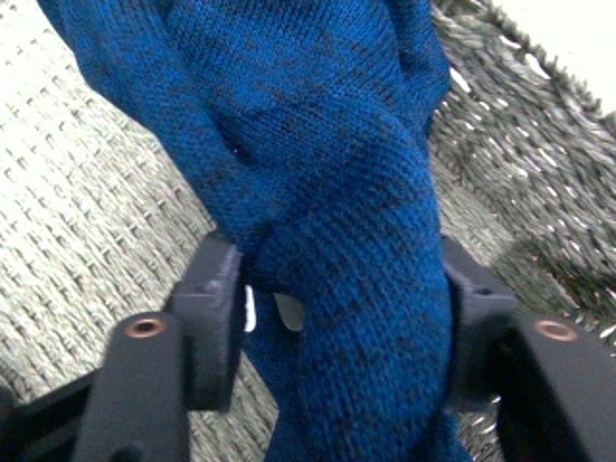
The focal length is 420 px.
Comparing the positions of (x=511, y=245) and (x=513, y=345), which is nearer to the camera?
(x=513, y=345)

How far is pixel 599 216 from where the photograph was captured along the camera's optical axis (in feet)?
0.485

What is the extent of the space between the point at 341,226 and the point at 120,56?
0.191 ft

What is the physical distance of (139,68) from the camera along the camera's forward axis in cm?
8.5

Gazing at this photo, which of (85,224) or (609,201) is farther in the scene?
(85,224)

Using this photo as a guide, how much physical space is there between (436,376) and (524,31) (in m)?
0.097

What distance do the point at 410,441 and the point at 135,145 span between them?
210 mm

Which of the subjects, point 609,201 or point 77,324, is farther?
point 77,324

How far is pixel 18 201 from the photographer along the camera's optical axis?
22.7 cm

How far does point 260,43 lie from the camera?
86 mm

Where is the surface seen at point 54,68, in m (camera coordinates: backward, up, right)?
(-0.233, 0.094, -0.147)

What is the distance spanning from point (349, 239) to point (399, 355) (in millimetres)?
22

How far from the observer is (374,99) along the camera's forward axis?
8.5 centimetres

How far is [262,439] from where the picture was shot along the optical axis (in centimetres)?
21.9

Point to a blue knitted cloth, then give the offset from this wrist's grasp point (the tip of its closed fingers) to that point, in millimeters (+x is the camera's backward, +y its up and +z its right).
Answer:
[332,193], offset (32, 15, 1)

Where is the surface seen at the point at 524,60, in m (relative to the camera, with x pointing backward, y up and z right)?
(-0.123, 0.049, 0.062)

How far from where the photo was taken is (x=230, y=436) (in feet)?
0.719

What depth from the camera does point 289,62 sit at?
8.6 centimetres
